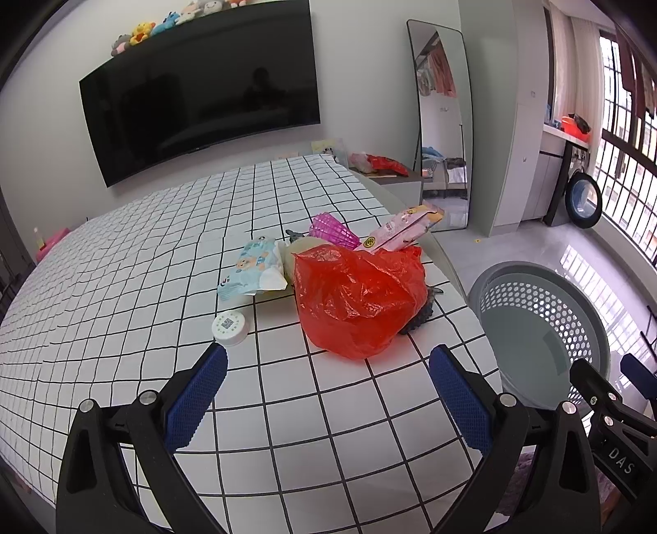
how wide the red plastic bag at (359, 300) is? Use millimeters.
92
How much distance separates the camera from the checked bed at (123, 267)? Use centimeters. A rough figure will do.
34
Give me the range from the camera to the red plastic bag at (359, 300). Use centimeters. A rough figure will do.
17
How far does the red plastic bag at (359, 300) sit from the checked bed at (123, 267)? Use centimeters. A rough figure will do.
43
